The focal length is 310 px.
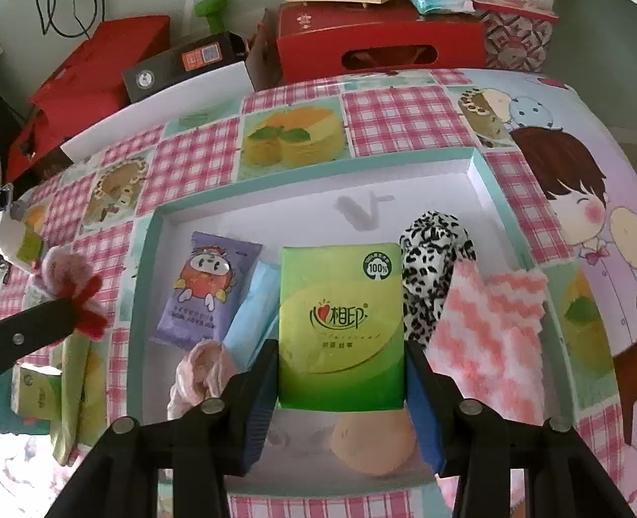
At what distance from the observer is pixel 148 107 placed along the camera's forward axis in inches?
15.59

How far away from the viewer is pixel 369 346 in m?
0.10

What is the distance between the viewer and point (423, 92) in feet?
1.02

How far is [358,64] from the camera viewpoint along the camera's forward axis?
40.4 cm

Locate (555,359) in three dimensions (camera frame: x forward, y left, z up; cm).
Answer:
(14.7, -14.9, -6.3)

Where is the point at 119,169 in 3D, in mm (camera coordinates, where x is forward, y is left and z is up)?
(357, 278, 124)

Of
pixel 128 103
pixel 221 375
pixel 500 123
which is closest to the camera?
pixel 221 375

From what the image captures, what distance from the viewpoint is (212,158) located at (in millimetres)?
320

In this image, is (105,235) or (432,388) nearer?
(432,388)

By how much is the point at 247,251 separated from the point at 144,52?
18.75 inches

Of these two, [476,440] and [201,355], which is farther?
[201,355]

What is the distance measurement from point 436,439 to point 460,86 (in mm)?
384

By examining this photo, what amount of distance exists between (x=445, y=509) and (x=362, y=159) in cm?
26.1

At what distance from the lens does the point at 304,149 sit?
0.30 meters

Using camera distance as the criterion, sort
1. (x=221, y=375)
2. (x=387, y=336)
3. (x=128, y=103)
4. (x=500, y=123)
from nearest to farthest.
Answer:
(x=387, y=336), (x=221, y=375), (x=500, y=123), (x=128, y=103)

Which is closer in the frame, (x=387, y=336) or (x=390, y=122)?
(x=387, y=336)

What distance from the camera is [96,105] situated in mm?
378

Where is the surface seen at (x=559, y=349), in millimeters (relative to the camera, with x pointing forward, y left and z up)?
(144, -148, -55)

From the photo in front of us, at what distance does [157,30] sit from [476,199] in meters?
0.64

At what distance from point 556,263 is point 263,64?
1.600ft

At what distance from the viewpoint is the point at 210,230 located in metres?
0.27

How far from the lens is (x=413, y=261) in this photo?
182 millimetres

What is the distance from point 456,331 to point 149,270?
23.7 centimetres
